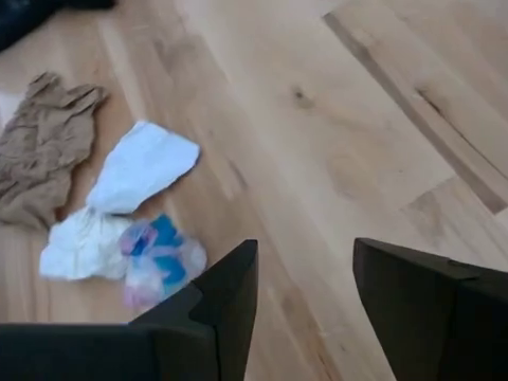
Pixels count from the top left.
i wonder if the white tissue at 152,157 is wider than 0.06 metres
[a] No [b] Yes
b
